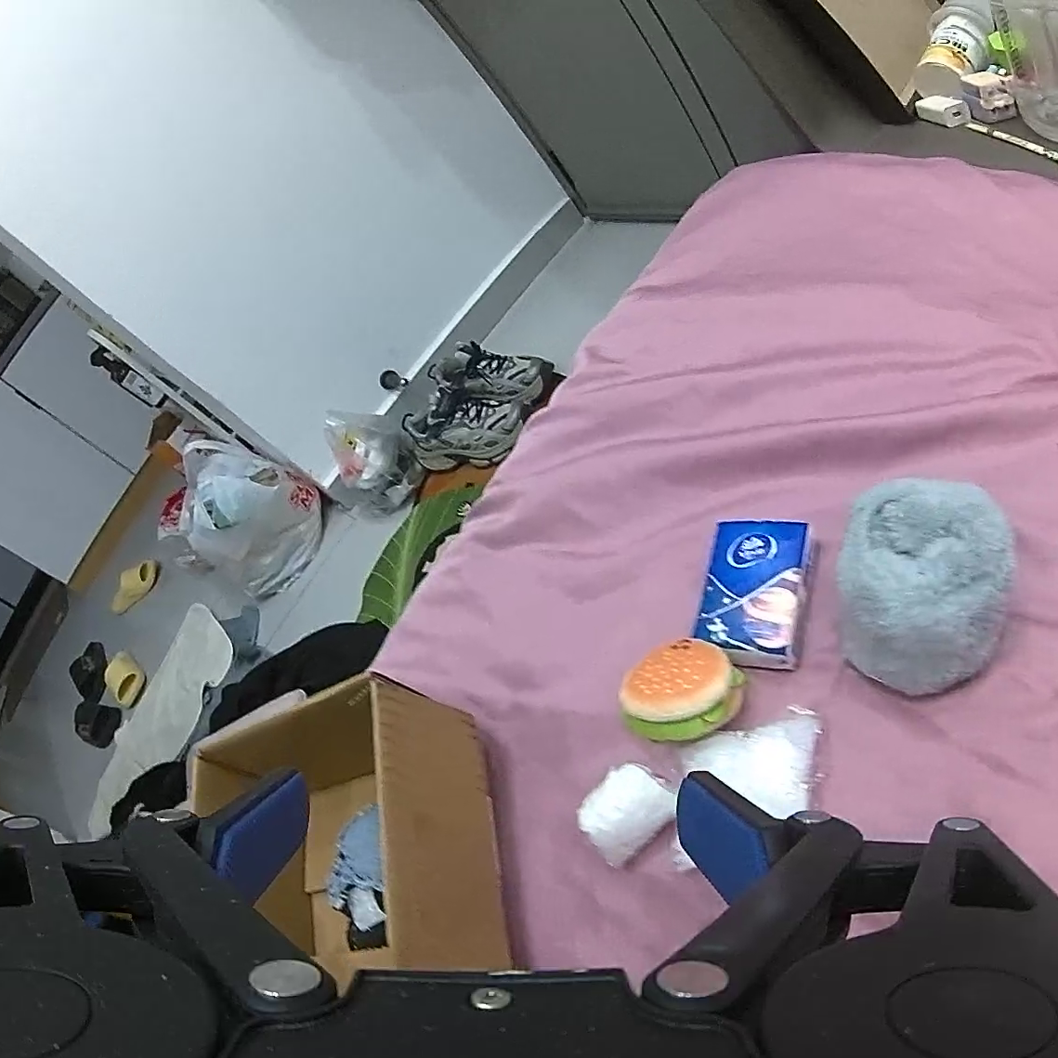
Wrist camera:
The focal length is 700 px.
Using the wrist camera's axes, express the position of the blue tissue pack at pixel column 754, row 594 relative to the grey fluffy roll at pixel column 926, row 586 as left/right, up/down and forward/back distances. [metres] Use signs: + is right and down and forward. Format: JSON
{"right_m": -0.038, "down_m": 0.001, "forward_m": 0.087}
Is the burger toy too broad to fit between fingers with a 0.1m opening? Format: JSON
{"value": false}
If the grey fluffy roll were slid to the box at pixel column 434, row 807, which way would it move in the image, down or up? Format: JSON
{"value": "down"}
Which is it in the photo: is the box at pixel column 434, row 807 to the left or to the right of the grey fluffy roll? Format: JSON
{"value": "left"}
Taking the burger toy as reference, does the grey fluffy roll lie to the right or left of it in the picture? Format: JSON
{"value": "right"}
